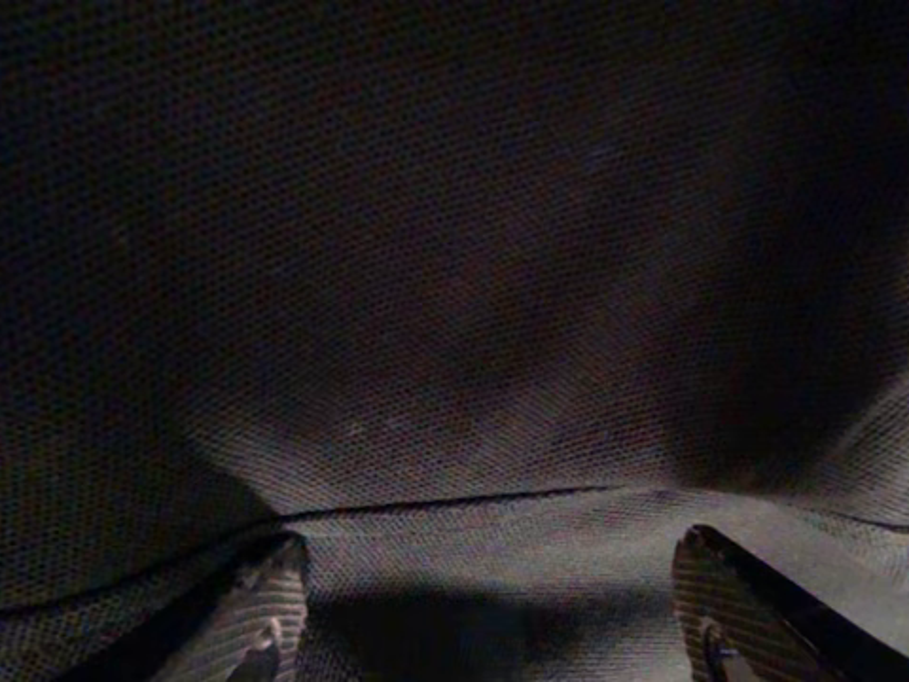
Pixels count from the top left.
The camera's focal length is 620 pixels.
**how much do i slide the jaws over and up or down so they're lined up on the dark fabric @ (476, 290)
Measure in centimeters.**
left by 0.1 centimetres, up by 4.3 centimetres

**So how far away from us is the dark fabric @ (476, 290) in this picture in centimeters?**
around 8.1 centimetres

